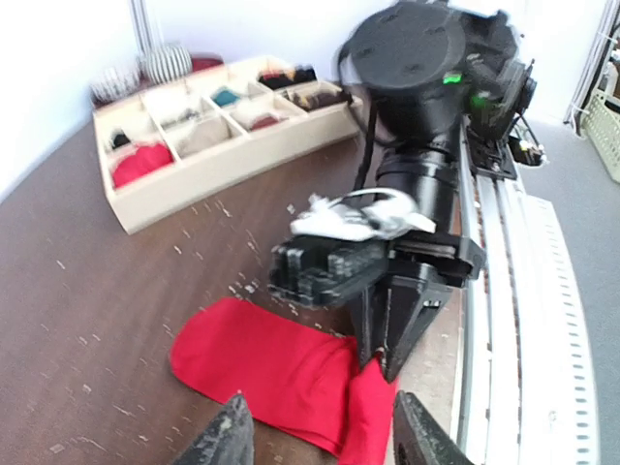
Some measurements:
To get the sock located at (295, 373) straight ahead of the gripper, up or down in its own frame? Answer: down
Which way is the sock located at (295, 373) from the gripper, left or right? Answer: left
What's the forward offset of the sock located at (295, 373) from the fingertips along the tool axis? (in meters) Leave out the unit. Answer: 0.096
